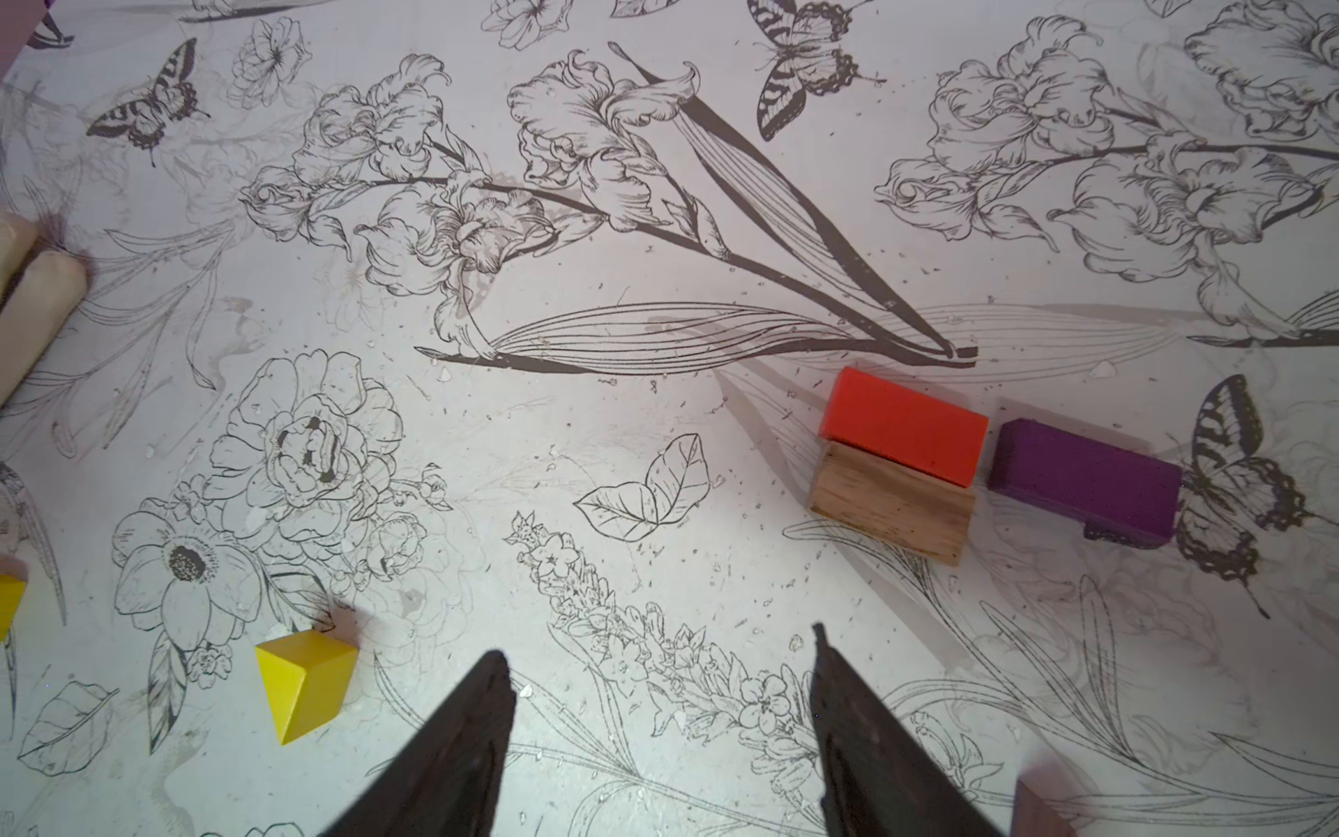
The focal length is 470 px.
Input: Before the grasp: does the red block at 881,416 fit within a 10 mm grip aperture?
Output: No
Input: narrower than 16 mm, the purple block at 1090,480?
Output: No
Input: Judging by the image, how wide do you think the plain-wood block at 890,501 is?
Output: 30 mm
